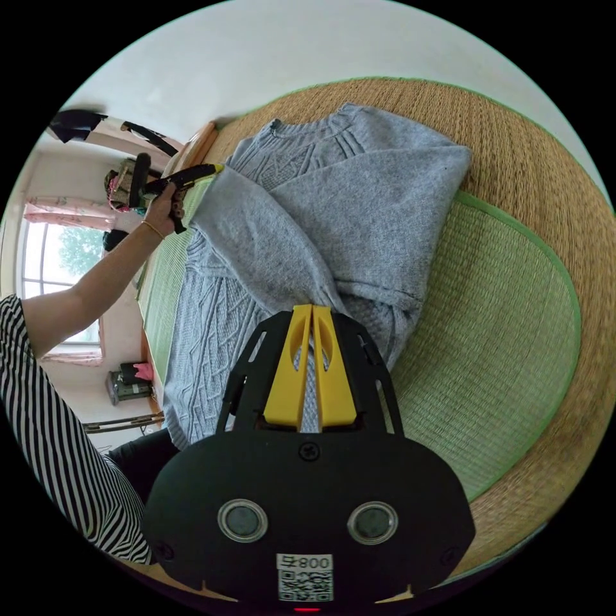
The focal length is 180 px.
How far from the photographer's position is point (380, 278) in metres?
0.119

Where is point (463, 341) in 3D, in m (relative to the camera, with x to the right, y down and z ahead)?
(0.115, 0.020, 0.104)

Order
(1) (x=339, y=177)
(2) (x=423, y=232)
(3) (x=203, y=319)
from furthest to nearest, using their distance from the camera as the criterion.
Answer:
(3) (x=203, y=319), (1) (x=339, y=177), (2) (x=423, y=232)

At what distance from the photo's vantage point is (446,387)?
108 millimetres

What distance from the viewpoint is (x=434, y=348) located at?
4.58 inches

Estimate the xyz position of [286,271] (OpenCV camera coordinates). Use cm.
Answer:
(-2.2, -4.1, 16.7)

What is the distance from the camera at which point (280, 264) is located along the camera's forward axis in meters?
0.171

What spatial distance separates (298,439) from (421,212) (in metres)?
0.148

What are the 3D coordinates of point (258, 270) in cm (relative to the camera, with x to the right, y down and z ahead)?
(-5.4, -4.7, 18.5)

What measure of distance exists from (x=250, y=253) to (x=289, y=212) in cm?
6.5

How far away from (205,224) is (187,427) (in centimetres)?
44.5

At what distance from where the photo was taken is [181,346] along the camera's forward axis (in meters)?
0.339

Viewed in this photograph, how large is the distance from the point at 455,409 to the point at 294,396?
0.438 feet

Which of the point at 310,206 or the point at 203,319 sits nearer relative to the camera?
the point at 310,206

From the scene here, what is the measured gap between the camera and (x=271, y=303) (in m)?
0.177

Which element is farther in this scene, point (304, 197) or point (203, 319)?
point (203, 319)

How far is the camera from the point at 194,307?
304mm

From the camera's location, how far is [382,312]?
128mm

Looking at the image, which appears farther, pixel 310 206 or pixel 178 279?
pixel 178 279

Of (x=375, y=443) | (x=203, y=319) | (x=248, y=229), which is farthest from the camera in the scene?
(x=203, y=319)

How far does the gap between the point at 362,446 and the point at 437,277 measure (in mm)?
128

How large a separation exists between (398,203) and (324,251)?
74mm

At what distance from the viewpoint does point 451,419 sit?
0.337 ft
